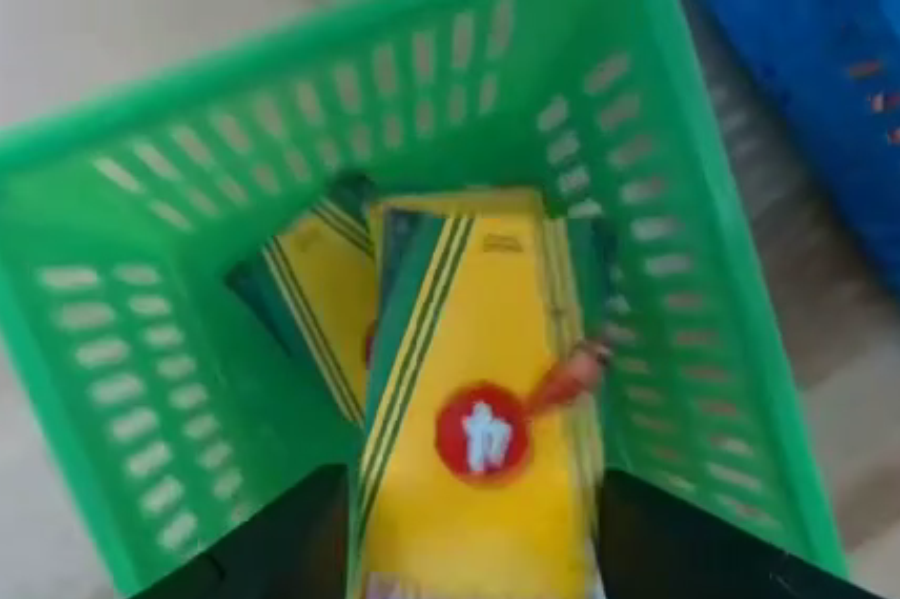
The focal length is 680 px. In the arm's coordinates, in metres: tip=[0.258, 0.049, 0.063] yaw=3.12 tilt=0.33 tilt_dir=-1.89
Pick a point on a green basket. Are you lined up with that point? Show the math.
Green basket: at (148, 274)
Going straight down, the gripper lands at: (467, 502)
Gap right in the image ≈ -0.061 m
Gap up in the image ≈ 0.042 m
Image right, in the arm's axes = (cos(yaw), sin(yaw)) = (cos(3.12), sin(3.12)) = (-1.000, 0.022)
Image up, in the arm's axes = (-sin(yaw), cos(yaw)) = (-0.022, -1.000)
Move = gap right × image right + gap up × image up = -0.061 × (-1.000, 0.022) + 0.042 × (-0.022, -1.000) = (0.060, -0.043) m
Goal = tip + move = (0.258, 0.049) + (0.060, -0.043) = (0.318, 0.006) m
Distance to move = √(0.060² + (-0.043)²) = 0.074 m
Lined up (within 0.02 m)? 0.074 ≥ 0.02, so no
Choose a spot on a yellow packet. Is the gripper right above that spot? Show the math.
Yellow packet: at (474, 316)
Going straight down, the gripper lands at: (467, 502)
Gap right in the image ≈ -0.002 m
Gap up in the image ≈ 0.029 m
Image right, in the arm's axes = (cos(yaw), sin(yaw)) = (cos(3.12), sin(3.12)) = (-1.000, 0.022)
Image up, in the arm's axes = (-sin(yaw), cos(yaw)) = (-0.022, -1.000)
Move = gap right × image right + gap up × image up = -0.002 × (-1.000, 0.022) + 0.029 × (-0.022, -1.000) = (0.001, -0.029) m
Goal = tip + move = (0.258, 0.049) + (0.001, -0.029) = (0.259, 0.020) m
Distance to move = √(0.001² + (-0.029)²) = 0.029 m
Lined up (within 0.02 m)? 0.029 ≥ 0.02, so no
